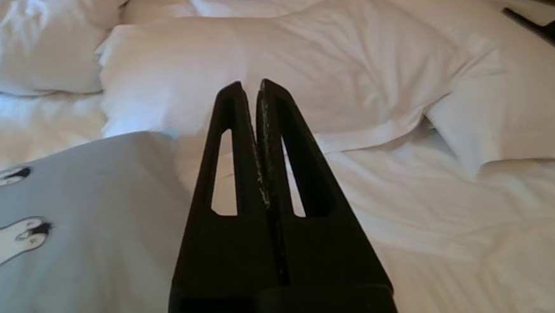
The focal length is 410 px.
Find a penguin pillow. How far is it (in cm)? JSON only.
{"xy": [42, 245], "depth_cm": 33.9}
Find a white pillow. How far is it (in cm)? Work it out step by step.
Location: (363, 62)
Edges: (103, 86), (466, 62)
Apparent span = √((466 − 103)² + (86 − 62)²) = 364 px
Physical span ≈ 69.8 cm
Depth = focal length × physical span / apparent span = 410 × 69.8 / 364 = 78.6 cm
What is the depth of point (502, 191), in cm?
68.1
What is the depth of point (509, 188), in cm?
68.9
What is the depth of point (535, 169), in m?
0.742
